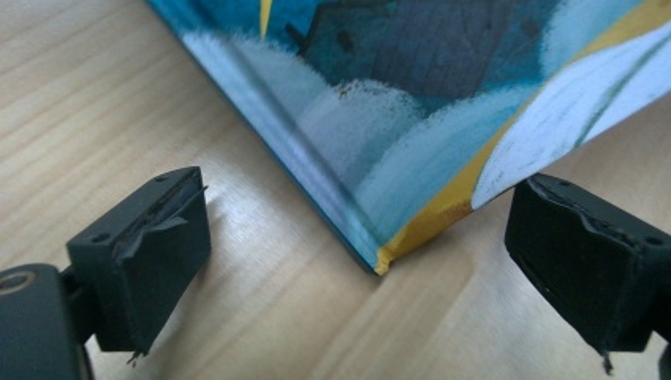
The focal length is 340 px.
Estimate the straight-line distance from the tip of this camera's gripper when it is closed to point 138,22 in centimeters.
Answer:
10.1

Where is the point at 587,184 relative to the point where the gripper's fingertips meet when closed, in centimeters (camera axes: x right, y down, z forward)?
(8.0, -0.4, 0.9)

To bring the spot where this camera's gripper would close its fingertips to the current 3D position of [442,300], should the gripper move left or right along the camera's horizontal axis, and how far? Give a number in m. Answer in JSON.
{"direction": "right", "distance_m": 0.021}

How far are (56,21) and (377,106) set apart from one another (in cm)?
11.5

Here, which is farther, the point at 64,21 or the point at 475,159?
the point at 64,21

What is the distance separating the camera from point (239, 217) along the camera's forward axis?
0.331ft

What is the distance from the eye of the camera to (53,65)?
4.35 inches

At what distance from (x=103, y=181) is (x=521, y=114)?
11.6 cm

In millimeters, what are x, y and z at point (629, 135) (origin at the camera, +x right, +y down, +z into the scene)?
(112, -21, 130)

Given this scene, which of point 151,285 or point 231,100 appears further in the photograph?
point 231,100

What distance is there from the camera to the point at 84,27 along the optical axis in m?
0.117

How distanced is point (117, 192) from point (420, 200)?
0.285 ft

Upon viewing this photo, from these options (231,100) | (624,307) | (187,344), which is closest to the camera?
(624,307)

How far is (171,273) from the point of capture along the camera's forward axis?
72 mm

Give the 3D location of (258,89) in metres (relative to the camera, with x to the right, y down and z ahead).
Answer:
(-0.022, -0.029, 0.100)

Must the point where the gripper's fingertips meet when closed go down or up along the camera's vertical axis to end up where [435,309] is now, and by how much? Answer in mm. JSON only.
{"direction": "down", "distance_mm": 32}

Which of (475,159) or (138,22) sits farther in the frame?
(138,22)

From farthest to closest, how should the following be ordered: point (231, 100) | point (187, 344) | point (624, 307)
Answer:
1. point (231, 100)
2. point (187, 344)
3. point (624, 307)

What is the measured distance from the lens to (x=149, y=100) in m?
0.110

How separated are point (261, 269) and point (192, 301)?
0.065ft

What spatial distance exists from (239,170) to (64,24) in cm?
8.1

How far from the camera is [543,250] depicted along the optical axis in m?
0.078

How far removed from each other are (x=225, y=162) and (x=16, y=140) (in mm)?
60

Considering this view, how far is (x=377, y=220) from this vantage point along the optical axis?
0.100 m

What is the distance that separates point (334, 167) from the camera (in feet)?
0.330

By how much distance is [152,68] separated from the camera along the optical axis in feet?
0.377

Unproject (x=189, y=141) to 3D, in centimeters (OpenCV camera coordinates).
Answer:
(-4.6, -1.5, 10.7)
